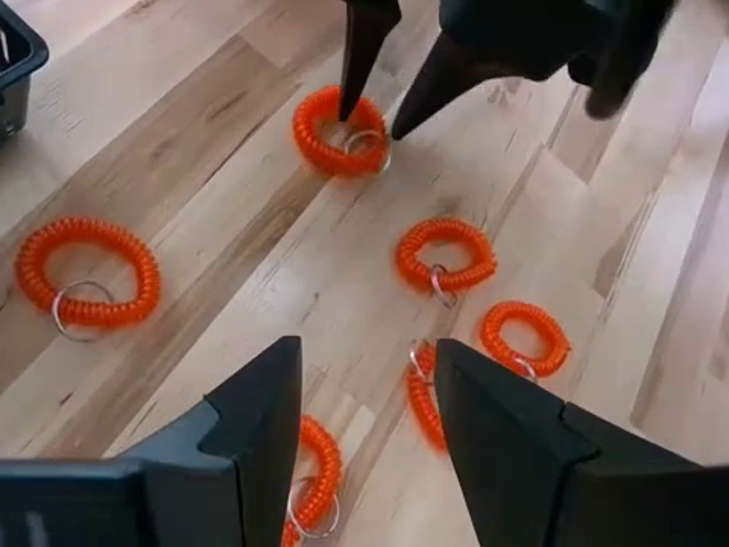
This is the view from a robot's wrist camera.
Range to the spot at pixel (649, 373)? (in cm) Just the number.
31.5
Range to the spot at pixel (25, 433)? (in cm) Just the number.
17.7
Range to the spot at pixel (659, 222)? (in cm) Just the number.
35.9
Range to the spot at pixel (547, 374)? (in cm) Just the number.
27.2
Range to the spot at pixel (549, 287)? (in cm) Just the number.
30.1
